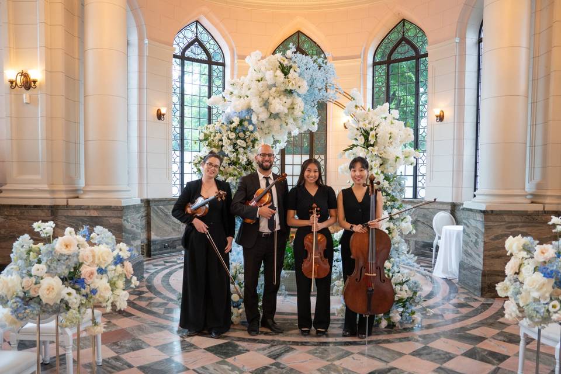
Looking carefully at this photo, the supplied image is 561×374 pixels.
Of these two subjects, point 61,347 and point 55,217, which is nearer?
point 61,347

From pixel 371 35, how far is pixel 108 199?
264 inches

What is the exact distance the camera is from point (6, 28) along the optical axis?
5766 mm

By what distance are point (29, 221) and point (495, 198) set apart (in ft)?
20.3

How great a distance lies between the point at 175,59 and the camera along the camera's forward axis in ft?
29.6

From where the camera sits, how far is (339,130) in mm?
9750

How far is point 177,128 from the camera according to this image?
358 inches

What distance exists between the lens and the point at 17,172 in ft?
19.3

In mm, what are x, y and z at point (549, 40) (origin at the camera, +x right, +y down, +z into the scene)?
(3548, -1930, 5602)

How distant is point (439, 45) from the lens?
8297 mm

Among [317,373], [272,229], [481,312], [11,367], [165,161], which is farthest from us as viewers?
[165,161]

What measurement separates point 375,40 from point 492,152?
16.0ft

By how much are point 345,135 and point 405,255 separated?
5585 millimetres

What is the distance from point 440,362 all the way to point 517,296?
1626 millimetres

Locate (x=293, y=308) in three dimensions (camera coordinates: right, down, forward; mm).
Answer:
(145, 1410, 4918)

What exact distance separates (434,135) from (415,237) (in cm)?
207

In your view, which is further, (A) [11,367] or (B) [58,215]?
(B) [58,215]

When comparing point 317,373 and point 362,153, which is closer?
point 317,373

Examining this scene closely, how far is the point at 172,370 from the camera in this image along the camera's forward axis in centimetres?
330

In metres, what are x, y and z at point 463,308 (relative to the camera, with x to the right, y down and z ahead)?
(2.13, 1.42, 4.95)

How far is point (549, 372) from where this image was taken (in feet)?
10.8

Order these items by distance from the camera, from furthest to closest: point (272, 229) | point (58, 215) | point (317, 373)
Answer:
1. point (58, 215)
2. point (272, 229)
3. point (317, 373)

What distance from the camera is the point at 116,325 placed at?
4.33 metres
